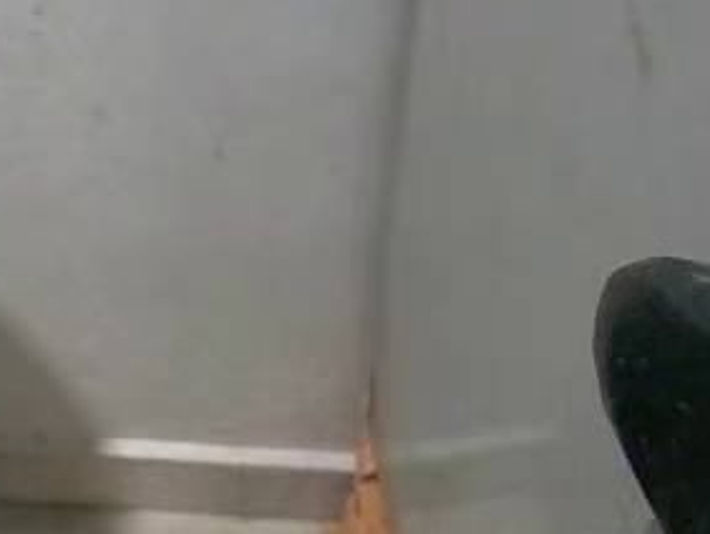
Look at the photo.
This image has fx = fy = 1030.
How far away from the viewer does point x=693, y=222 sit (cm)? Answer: 28.9cm
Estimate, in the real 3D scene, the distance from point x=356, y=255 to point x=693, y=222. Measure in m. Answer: 0.550m
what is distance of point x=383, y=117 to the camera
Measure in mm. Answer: 758mm
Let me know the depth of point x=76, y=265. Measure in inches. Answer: 32.5in
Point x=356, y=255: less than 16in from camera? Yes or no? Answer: No
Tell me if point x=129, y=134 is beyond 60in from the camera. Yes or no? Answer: No
